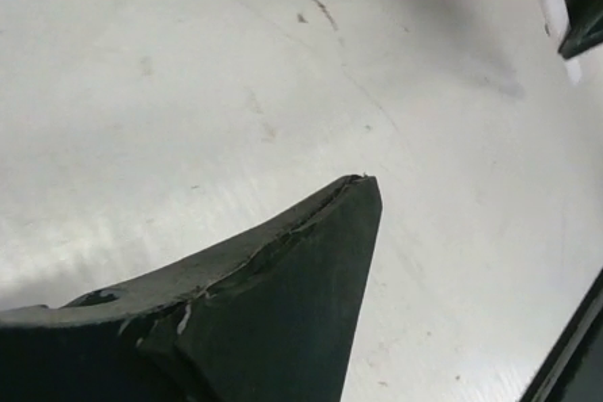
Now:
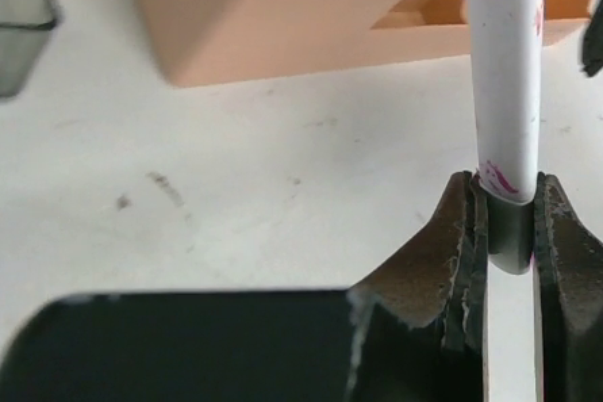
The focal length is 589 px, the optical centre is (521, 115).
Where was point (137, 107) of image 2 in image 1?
out of view
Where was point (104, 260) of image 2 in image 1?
[294, 60]
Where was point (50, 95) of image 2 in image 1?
out of view
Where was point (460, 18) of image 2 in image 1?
out of view
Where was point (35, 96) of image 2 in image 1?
out of view
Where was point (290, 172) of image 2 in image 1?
[403, 21]
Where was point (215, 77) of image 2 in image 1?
out of view
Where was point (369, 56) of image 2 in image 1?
out of view
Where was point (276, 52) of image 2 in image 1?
out of view
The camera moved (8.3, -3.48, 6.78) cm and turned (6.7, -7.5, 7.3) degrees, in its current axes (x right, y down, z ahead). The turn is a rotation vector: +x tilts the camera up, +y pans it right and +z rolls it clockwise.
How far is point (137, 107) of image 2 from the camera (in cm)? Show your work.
Match in image 1: out of view, so can't triangulate
Depth by eye ≈ 24.2 cm
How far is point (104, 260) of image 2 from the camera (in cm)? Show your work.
Match in image 1: (294, 60)
Lens distortion: too large to triangulate
Depth by eye ≈ 21.0 cm
